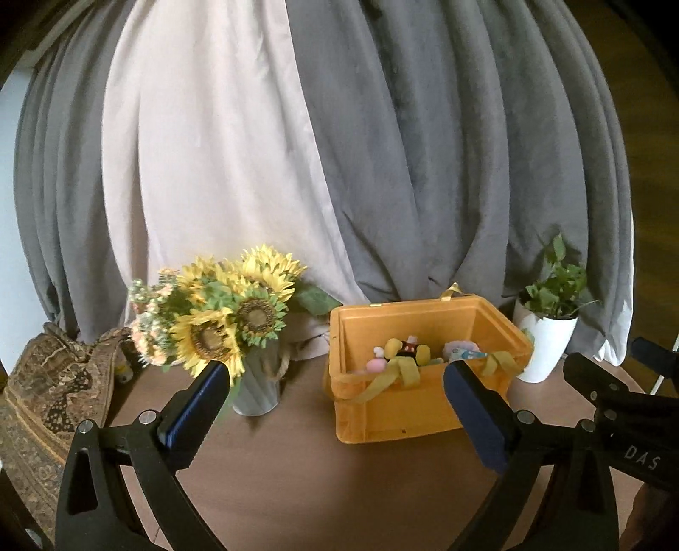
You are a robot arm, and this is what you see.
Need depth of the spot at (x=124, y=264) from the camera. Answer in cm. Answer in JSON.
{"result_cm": 44}
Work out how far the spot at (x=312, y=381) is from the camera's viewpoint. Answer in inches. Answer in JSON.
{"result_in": 19}
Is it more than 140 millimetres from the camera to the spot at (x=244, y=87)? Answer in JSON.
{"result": true}
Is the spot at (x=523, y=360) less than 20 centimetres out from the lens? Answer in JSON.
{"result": false}
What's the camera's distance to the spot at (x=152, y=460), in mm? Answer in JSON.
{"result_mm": 44}
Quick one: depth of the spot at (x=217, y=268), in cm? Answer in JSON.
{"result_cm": 32}
